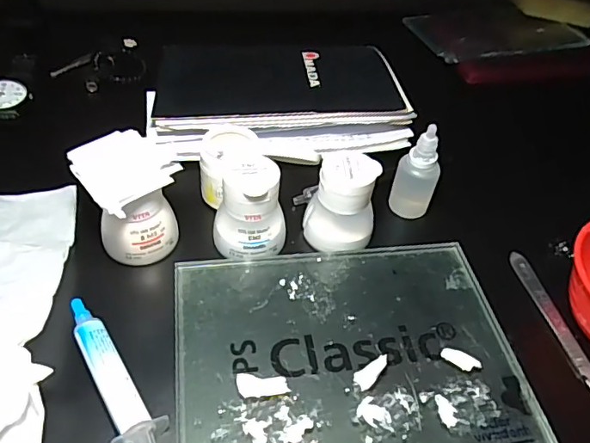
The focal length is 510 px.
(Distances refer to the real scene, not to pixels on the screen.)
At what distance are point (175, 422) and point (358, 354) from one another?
0.365ft

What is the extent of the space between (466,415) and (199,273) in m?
0.182

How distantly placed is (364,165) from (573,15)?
0.469 m

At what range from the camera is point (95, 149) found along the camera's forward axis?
1.034 ft

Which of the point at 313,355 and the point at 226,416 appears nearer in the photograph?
the point at 226,416

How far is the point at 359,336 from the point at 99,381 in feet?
0.491

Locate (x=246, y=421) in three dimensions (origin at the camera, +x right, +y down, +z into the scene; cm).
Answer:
(-2.5, 10.5, 26.6)

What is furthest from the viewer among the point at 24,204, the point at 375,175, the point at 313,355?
the point at 24,204

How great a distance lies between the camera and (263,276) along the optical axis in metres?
0.339

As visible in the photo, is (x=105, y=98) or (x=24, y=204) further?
(x=105, y=98)

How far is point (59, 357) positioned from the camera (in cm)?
28.6

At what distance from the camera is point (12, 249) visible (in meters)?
0.321

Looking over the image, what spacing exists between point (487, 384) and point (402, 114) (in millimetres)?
224

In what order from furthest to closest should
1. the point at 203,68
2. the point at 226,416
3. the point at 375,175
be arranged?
the point at 203,68 > the point at 375,175 > the point at 226,416

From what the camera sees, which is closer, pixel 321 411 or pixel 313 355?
pixel 321 411

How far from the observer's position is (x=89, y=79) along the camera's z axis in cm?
47.6

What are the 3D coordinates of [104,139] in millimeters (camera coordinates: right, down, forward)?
(-120, -51, 321)

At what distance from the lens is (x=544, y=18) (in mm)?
631

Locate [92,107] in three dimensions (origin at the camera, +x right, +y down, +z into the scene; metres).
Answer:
(-0.187, -0.105, 0.472)

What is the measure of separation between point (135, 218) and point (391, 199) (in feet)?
0.636

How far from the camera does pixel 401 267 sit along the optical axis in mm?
355

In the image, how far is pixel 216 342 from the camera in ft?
0.991

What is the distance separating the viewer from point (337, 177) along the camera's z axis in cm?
33.3
